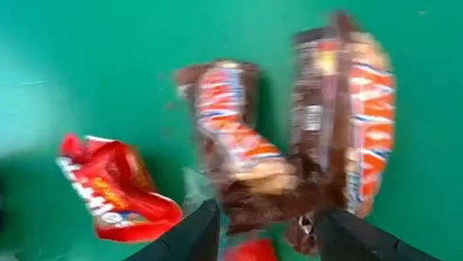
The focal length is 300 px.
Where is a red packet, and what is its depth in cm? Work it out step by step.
Position in the image: (134, 213)
Opposite edges: (87, 206), (143, 163)
Size in the image = sqrt((143 - 87)**2 + (206 - 163)**2) = 71 px
Real size ~ 3.2 cm
Depth = focal length * real size / size in the image = 300 * 3.2 / 71 = 13.5 cm
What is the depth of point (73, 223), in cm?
19.0
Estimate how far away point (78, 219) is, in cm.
18.8
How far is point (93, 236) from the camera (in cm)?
18.2
